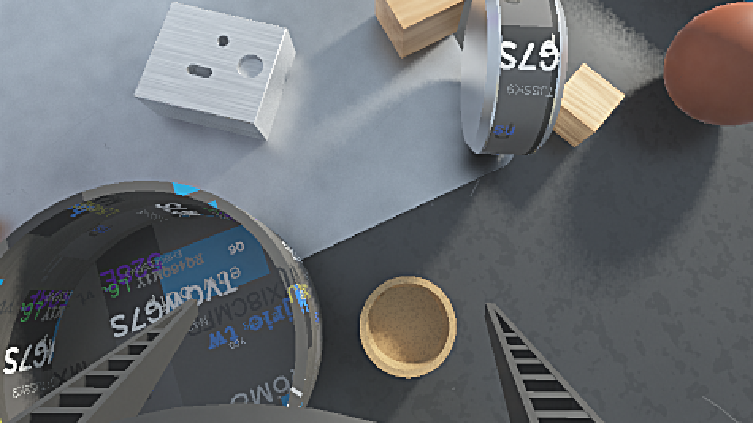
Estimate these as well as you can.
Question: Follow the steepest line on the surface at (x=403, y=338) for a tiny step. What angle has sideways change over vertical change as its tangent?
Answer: approx. 90 degrees

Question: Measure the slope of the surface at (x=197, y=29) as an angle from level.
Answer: approx. 0 degrees

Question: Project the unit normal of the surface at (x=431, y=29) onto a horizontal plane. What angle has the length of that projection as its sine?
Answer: approx. 90 degrees

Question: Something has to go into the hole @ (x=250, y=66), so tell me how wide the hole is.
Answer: approx. 1.4 cm

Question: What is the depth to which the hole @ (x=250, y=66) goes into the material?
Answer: approx. 0.5 cm

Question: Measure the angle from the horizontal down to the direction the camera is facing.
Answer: approx. 81 degrees

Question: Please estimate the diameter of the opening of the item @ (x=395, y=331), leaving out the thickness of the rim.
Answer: approx. 4.1 cm

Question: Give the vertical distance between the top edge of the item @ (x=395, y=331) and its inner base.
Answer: approx. 1.5 cm

